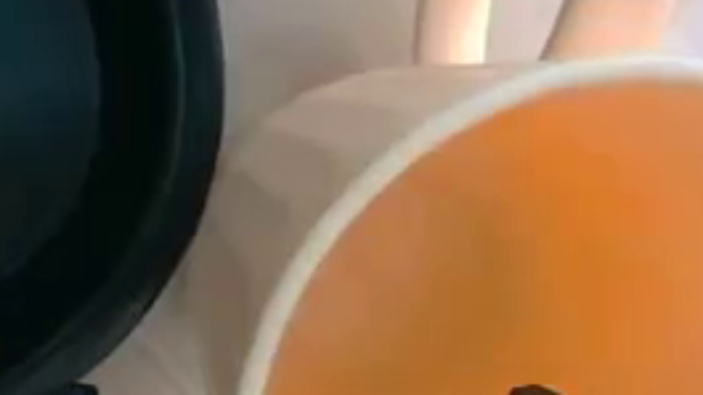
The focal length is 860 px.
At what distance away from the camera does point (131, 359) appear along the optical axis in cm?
17.4

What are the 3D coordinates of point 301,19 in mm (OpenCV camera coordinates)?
(-11, -35, 176)

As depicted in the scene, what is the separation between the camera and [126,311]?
15.5cm

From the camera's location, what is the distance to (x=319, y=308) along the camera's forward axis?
0.584ft

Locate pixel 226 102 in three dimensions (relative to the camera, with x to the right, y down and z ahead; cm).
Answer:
(-2.5, -1.9, 17.2)

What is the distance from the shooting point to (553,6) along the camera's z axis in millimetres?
190

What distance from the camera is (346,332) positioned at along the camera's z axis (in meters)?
0.179

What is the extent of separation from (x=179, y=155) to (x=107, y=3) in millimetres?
31

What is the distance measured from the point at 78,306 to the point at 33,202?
0.93 inches

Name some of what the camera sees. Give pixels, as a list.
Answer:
- cream mug (584,345)

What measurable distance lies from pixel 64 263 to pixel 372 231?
0.062 metres

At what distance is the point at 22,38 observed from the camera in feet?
0.521

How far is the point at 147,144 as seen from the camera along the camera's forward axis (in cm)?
15.8

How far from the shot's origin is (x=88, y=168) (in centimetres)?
16.5
